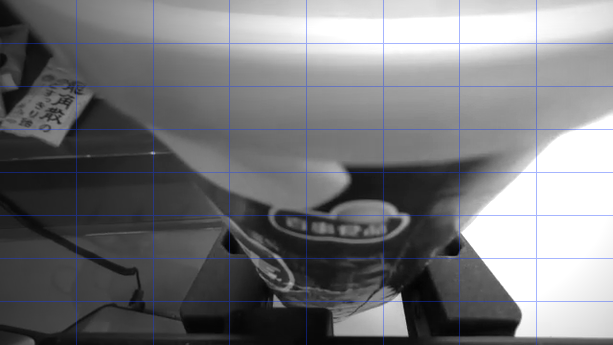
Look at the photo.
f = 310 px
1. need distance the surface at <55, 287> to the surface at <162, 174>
17.6 inches
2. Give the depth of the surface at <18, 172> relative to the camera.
39.0 inches
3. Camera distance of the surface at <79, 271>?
37.7 inches
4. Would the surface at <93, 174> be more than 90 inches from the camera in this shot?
No
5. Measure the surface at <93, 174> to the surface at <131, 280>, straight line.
14.0 inches
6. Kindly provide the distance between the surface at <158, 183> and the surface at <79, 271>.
13.7 inches
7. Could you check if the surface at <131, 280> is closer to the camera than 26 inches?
No
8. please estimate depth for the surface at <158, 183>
39.4 inches
